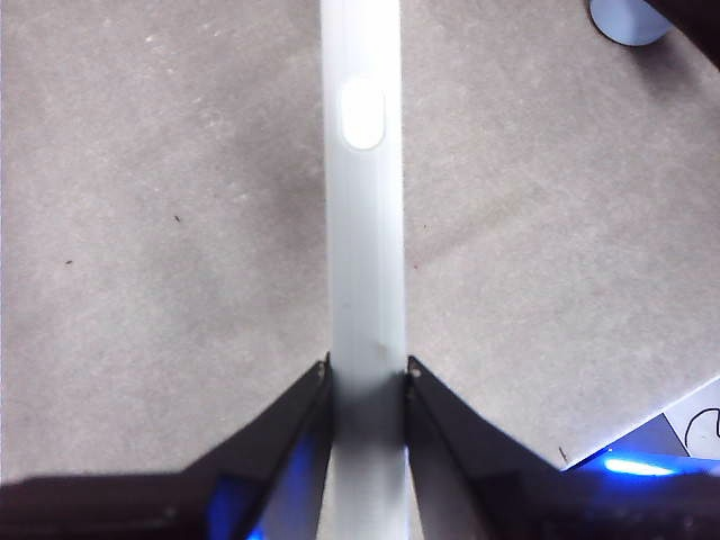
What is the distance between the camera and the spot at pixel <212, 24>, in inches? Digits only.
14.4
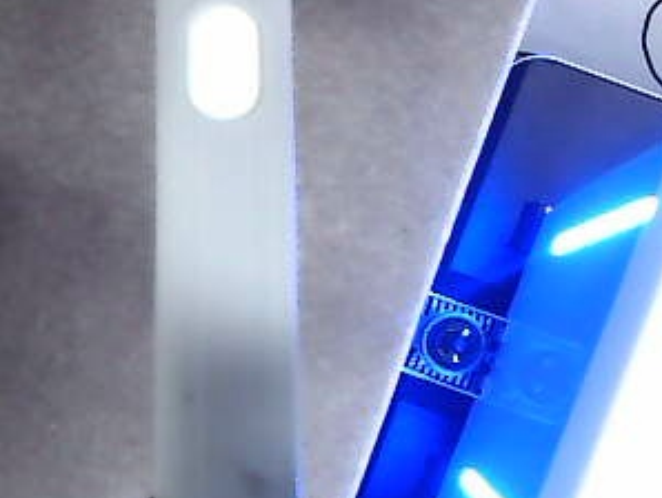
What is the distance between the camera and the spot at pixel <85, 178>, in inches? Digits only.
9.3
